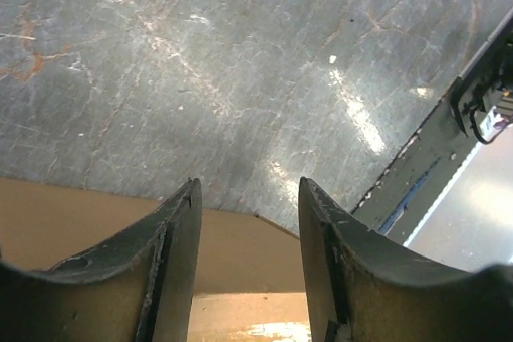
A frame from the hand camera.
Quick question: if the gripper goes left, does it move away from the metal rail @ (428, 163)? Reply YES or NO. YES.
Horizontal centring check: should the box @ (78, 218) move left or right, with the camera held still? Right.
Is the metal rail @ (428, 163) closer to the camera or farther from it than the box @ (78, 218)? Farther.
